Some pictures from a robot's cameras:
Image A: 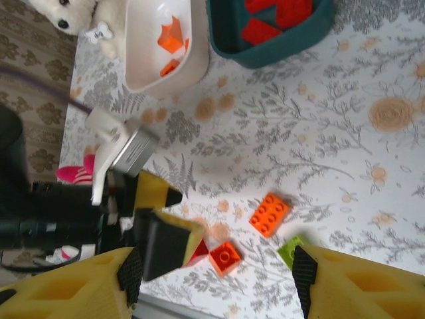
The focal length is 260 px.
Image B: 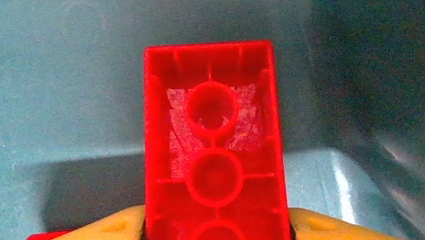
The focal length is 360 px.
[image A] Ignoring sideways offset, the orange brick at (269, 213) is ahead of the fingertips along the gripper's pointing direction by 19 centimetres.
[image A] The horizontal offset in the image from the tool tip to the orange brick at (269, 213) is 7 centimetres right.
